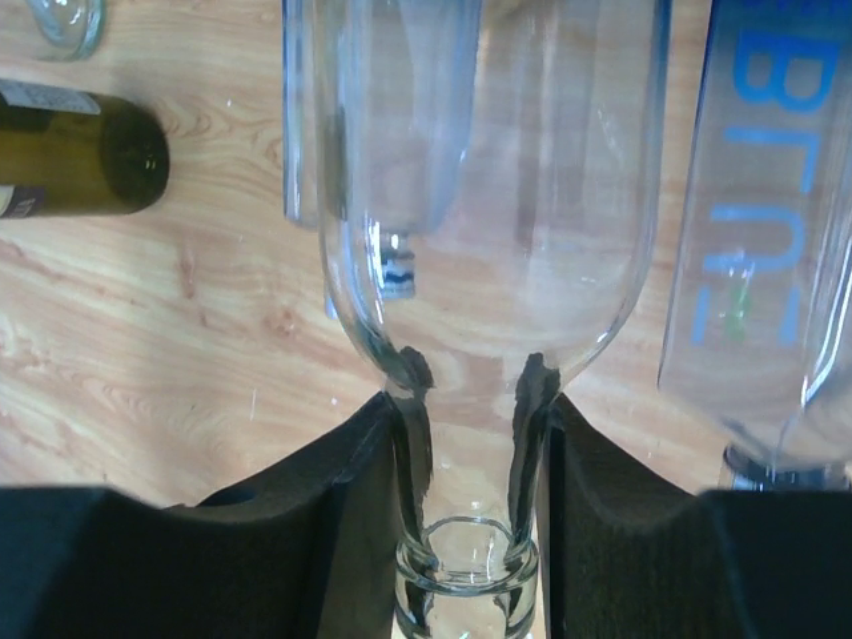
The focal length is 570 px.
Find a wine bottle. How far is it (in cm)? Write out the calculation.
Location: (48, 152)
Endpoints: (53, 88), (53, 214)
Size in the image = 214 - 88 = 126 px
Real size: about 6.9 cm
Depth = focal length * real size / size in the image = 570 * 6.9 / 126 = 31.2 cm
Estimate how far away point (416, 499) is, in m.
0.122
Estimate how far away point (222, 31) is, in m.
0.324
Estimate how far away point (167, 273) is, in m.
0.387
